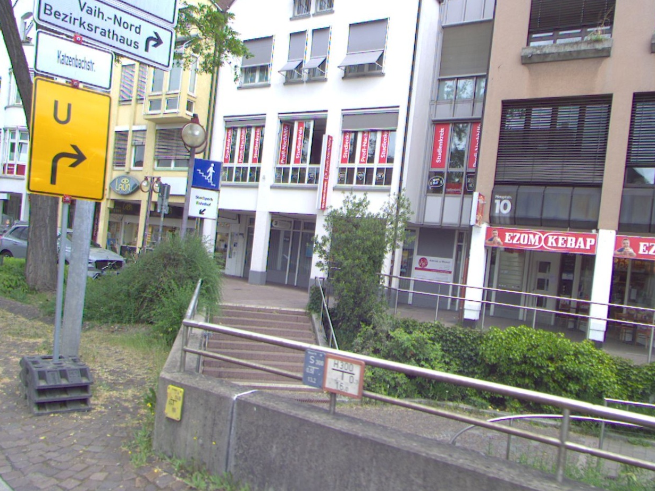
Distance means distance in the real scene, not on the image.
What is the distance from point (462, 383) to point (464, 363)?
498 millimetres

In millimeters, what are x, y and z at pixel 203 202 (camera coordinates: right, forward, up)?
(-3209, 13866, 1075)

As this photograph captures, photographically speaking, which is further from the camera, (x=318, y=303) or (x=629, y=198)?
(x=318, y=303)

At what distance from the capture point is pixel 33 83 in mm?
4330

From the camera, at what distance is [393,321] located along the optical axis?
44.1 feet

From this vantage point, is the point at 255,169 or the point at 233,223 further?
the point at 233,223

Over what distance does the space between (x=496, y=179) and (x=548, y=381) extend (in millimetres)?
6006

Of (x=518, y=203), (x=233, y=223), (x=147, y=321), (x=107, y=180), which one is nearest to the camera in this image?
(x=107, y=180)

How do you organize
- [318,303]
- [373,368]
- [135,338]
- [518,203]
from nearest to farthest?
[135,338] < [373,368] < [518,203] < [318,303]

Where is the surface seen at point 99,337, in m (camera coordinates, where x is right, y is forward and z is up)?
(-3.17, 7.36, -1.24)

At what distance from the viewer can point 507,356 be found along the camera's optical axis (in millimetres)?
11389

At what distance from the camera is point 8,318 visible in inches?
318

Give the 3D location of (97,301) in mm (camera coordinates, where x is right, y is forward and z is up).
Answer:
(-3530, 8155, -836)

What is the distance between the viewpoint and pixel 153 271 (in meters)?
8.31

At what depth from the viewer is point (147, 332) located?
7378mm

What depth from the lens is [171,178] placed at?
25645 millimetres

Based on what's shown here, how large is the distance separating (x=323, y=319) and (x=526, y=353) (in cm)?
603

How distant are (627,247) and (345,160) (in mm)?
10955

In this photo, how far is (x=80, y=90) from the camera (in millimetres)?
4521

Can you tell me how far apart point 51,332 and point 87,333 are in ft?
1.60

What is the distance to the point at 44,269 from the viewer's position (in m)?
11.1

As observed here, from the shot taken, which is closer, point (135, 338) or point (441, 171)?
point (135, 338)

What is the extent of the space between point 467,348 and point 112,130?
32.7 feet
